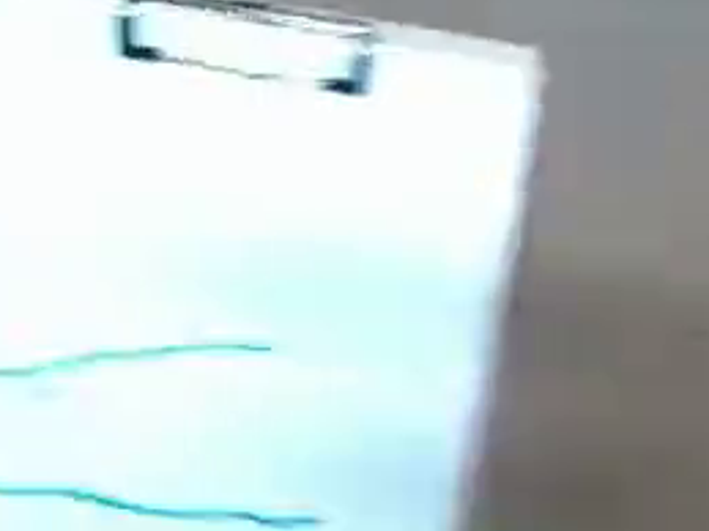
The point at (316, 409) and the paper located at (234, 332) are 0.045 m apart.
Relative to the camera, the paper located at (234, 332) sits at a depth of 0.436 m.
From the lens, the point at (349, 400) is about 0.432 m away.
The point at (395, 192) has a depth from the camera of 0.415 m.
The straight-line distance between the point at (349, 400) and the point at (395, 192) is 0.086 m.
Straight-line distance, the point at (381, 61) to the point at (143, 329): 0.143 m.
